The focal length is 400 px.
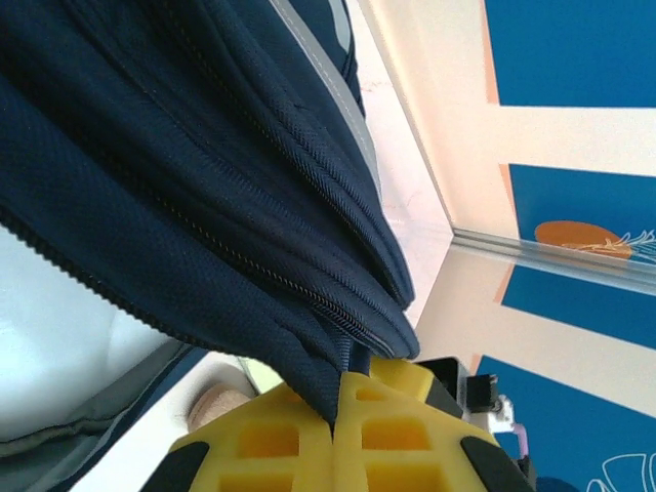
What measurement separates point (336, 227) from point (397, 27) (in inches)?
20.42

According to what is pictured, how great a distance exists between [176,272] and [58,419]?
314 mm

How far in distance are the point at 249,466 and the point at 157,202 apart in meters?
0.04

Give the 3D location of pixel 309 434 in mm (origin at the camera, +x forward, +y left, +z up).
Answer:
(66, 3, -31)

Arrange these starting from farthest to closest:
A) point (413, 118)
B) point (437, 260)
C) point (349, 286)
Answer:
point (437, 260)
point (413, 118)
point (349, 286)

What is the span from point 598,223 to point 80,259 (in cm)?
80.0

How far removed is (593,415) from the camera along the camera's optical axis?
680 millimetres

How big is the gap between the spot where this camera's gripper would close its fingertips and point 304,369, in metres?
0.03

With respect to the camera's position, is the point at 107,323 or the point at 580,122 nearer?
the point at 107,323

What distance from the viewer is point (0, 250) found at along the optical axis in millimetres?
246

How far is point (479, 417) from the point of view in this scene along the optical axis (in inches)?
9.90

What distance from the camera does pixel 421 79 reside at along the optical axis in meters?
0.58

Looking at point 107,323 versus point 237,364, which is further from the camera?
point 237,364

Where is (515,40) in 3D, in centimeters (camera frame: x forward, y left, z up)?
(46.3, -21.6, 23.8)

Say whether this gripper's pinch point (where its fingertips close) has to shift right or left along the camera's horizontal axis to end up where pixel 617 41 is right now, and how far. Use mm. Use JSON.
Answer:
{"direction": "right", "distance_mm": 299}

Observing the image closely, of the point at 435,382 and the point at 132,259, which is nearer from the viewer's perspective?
the point at 132,259

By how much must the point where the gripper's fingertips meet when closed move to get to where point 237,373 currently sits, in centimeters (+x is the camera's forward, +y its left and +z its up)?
(33.8, 9.9, -10.3)

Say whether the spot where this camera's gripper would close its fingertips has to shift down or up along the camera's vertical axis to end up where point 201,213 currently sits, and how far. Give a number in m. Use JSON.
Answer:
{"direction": "up", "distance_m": 0.040}

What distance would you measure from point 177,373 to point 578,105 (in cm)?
55.5

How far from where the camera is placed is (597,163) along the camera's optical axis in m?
0.57

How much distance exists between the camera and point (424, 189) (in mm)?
722

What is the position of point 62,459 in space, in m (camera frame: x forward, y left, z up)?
(0.292, 0.195, -0.157)

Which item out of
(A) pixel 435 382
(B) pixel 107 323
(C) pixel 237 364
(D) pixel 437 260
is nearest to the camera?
(A) pixel 435 382

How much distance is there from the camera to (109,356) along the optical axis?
314mm

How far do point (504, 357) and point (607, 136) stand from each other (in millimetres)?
445

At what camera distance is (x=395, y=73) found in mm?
575

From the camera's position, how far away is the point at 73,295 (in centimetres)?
28.5
